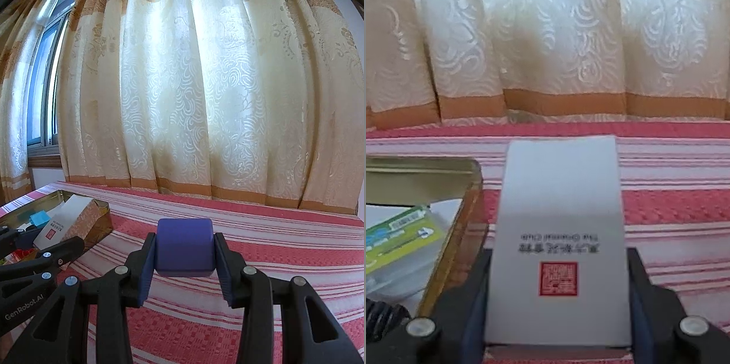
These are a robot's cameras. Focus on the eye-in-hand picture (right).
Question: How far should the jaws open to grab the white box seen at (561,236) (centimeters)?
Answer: About 4.0 cm.

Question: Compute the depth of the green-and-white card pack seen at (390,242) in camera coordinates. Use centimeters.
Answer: About 19.9 cm.

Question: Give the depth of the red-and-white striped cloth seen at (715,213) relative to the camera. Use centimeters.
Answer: About 28.7 cm.

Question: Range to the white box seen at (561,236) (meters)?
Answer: About 0.107 m.

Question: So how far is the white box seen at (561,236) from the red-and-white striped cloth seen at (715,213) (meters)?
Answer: About 0.226 m.

